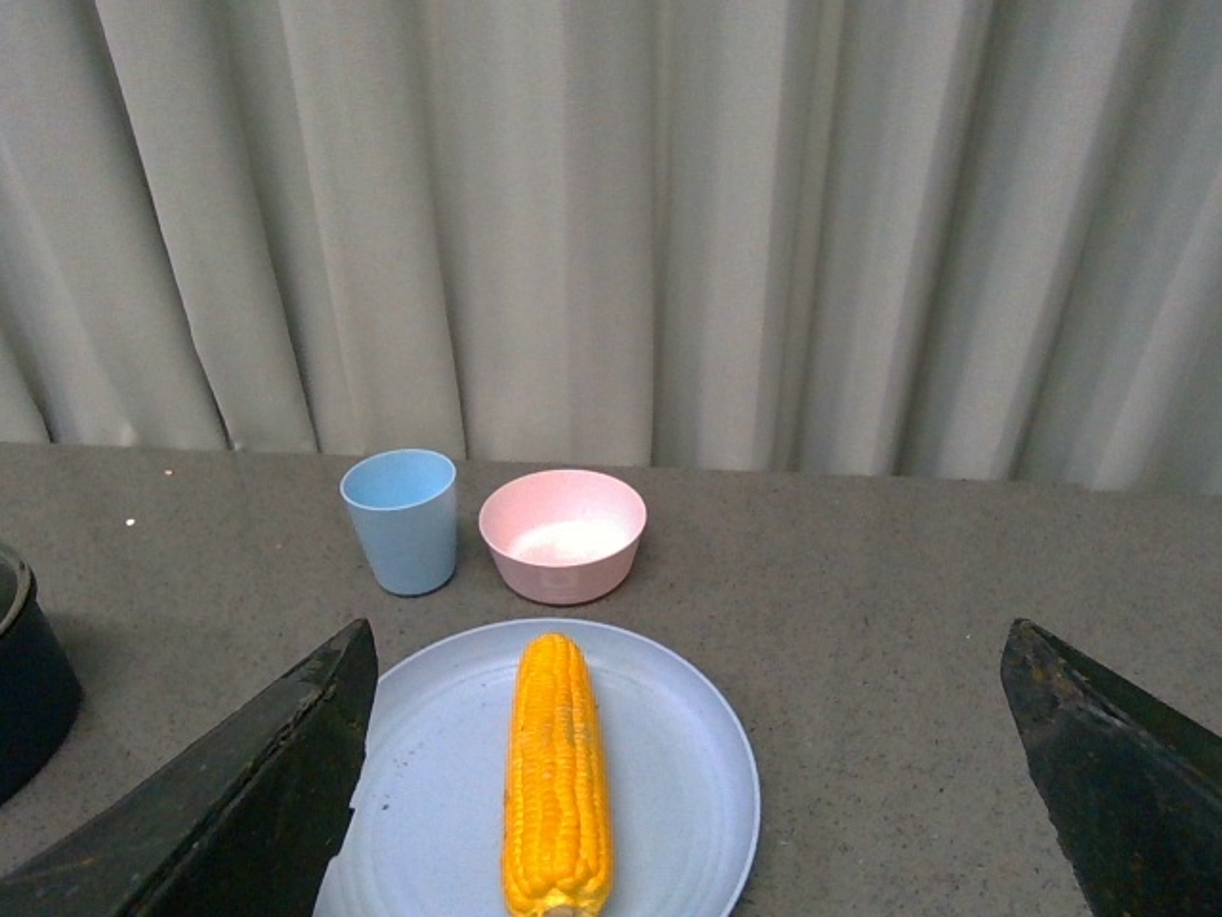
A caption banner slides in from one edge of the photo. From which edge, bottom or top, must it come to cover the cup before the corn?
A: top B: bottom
A
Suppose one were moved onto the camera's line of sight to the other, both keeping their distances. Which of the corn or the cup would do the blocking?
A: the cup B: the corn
B
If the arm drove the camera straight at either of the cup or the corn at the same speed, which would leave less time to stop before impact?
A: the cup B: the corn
B
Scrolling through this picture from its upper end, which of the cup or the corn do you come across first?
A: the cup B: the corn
A
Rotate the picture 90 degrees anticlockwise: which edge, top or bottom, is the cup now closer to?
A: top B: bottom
B
